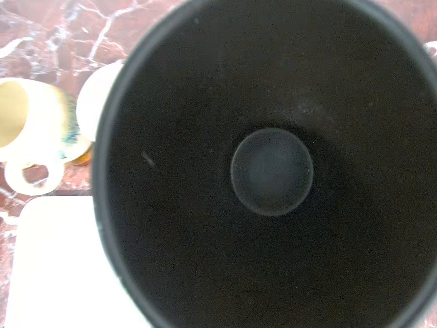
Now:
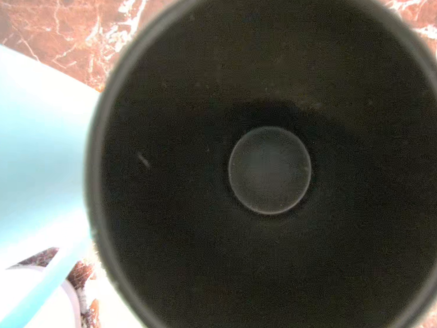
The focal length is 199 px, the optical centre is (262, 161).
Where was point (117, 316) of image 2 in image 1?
hidden
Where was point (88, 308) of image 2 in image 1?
hidden
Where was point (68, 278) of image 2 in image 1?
hidden
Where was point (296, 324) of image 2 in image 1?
on the gripper
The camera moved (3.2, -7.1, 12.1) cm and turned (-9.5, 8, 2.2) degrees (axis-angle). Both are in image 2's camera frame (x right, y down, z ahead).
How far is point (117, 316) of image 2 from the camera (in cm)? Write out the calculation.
Match in image 1: hidden, so can't triangulate
Estimated depth ≈ 16.1 cm
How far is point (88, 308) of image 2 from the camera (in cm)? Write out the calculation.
Match in image 1: hidden, so can't triangulate
Estimated depth ≈ 16.0 cm
